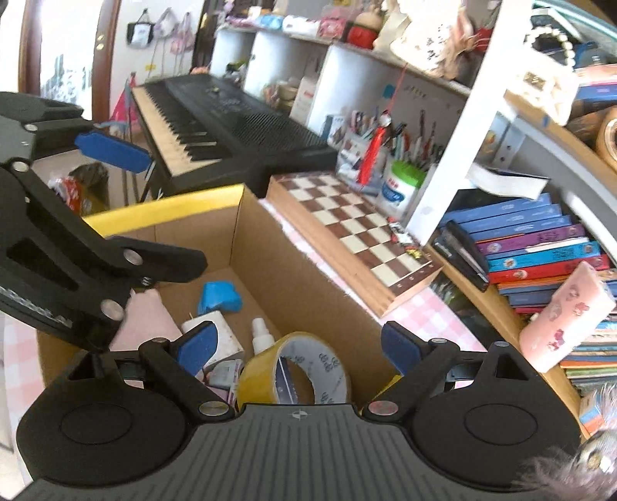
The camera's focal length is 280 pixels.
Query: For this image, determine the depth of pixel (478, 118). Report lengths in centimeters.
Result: 30.6 cm
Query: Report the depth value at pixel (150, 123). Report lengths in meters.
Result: 0.632 m
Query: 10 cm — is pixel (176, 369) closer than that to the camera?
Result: Yes
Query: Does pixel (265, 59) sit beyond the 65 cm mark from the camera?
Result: Yes
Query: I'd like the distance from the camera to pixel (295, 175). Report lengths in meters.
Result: 0.494 m
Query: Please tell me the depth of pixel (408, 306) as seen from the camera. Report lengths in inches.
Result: 15.3 in
